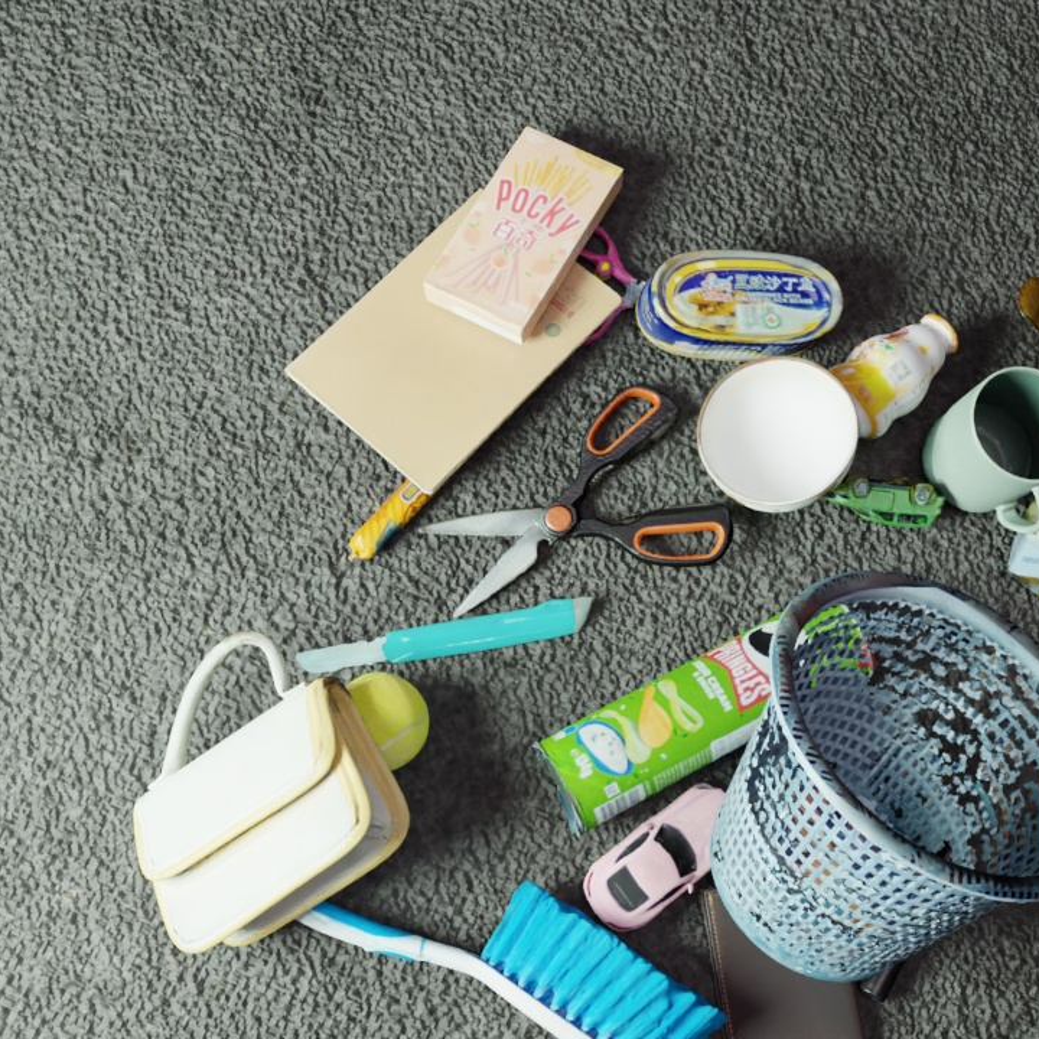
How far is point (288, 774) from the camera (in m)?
0.810
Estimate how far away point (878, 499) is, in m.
0.955
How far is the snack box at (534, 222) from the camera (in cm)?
97.7
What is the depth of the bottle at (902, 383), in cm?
98.6
